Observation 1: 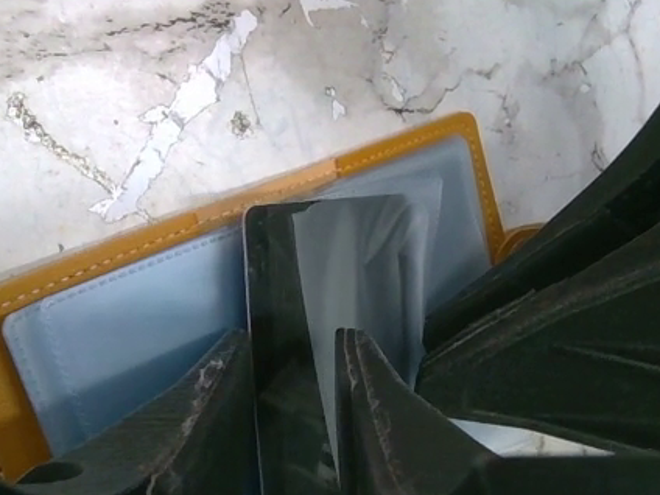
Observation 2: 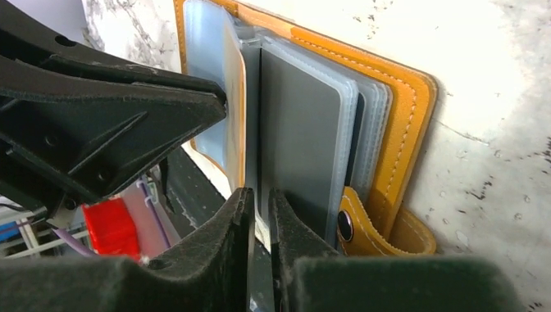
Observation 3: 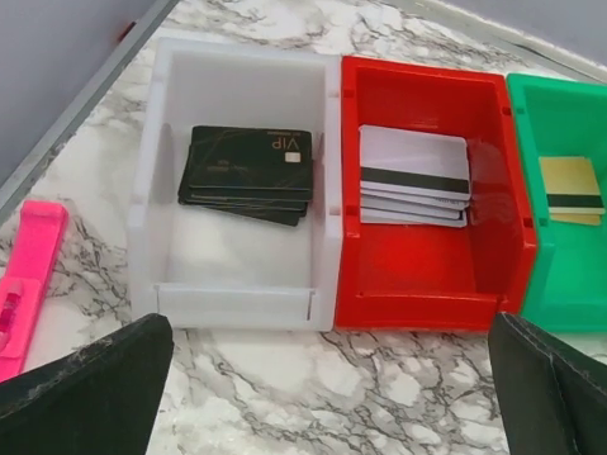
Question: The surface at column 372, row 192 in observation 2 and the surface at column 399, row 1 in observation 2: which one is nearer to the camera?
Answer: Going with the surface at column 399, row 1 in observation 2.

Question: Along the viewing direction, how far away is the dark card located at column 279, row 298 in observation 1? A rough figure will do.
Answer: It's about 15 centimetres away.

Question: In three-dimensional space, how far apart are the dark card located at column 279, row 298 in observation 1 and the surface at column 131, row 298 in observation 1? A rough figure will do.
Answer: About 3 centimetres.

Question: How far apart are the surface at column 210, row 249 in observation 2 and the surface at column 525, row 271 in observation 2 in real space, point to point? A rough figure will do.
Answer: Roughly 8 centimetres.

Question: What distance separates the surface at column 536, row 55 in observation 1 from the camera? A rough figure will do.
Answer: I'd estimate 23 centimetres.

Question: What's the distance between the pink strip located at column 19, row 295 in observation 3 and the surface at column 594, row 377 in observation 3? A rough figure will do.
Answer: Roughly 35 centimetres.

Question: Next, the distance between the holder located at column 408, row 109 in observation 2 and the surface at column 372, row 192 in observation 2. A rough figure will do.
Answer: About 3 centimetres.

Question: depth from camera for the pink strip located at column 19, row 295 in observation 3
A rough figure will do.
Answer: I'd estimate 35 centimetres.

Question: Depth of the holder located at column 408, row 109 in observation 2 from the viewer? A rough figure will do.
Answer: Close to 9 centimetres.

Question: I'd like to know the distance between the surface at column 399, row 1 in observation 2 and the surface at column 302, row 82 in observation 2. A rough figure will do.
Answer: Estimated: 4 centimetres.

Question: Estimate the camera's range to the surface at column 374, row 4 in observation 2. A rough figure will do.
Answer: It's 10 centimetres away.

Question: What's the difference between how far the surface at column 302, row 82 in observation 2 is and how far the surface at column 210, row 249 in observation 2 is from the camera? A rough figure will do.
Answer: The gap is 3 centimetres.

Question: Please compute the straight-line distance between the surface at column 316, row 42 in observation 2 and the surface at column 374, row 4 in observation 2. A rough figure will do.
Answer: They're about 2 centimetres apart.

